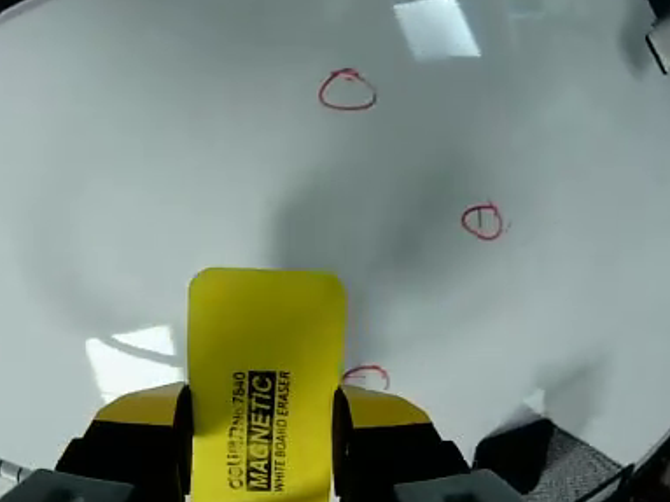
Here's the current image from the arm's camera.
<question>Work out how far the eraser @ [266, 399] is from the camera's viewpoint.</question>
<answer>9.7cm from the camera.</answer>
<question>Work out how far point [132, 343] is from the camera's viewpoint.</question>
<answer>18.1cm from the camera.</answer>
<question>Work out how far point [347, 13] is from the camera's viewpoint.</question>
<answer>20.1cm from the camera.</answer>
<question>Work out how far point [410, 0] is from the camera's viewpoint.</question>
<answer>20.8cm from the camera.</answer>
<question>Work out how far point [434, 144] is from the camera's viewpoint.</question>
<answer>21.1cm from the camera.</answer>
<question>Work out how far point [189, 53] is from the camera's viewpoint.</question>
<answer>18.4cm from the camera.</answer>
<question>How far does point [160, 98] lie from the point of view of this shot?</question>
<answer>It's about 18.2cm away.</answer>
